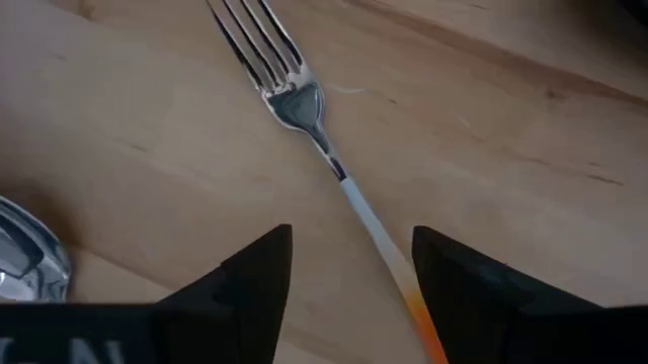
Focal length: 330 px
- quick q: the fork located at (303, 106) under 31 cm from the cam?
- Yep
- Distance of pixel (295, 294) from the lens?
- The depth is 13.9 cm.
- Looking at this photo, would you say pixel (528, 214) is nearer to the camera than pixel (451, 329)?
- Nope
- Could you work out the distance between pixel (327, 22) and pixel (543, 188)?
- About 10.6 cm apart.
